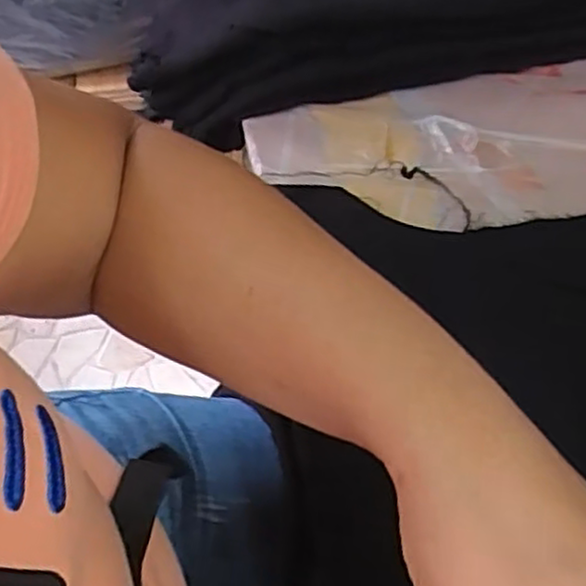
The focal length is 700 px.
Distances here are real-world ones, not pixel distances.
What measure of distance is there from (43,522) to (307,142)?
0.358 m

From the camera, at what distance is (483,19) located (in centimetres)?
51.6

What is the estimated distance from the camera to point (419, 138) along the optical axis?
49.0 centimetres

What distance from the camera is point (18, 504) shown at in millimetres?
189

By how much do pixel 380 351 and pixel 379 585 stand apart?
0.388 metres

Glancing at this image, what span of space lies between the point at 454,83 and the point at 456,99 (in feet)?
0.069

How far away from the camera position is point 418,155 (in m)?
0.483

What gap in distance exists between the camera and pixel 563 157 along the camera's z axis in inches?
19.22

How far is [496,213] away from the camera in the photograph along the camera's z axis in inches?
18.10

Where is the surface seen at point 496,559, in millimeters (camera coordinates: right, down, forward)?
(51, 66, 182)

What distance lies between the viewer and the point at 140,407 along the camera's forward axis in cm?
51.4

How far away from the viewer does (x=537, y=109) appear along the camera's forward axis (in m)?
0.512

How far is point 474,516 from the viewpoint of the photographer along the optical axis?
0.607 ft

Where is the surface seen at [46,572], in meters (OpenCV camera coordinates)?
(-0.067, 0.074, 0.193)

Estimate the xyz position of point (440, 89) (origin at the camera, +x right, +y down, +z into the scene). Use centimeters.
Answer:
(11.1, -15.7, 52.7)

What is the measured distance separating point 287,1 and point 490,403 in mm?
380
